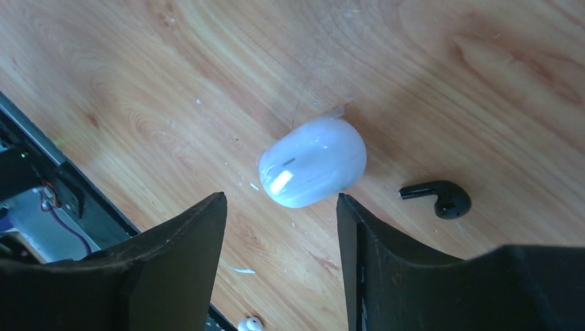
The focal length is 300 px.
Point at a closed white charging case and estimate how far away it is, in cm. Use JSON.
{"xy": [312, 161], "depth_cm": 14.3}
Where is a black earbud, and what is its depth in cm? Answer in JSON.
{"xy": [441, 197], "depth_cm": 13.7}
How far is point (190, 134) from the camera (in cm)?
22.3
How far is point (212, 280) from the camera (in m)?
0.123
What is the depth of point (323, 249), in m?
0.206
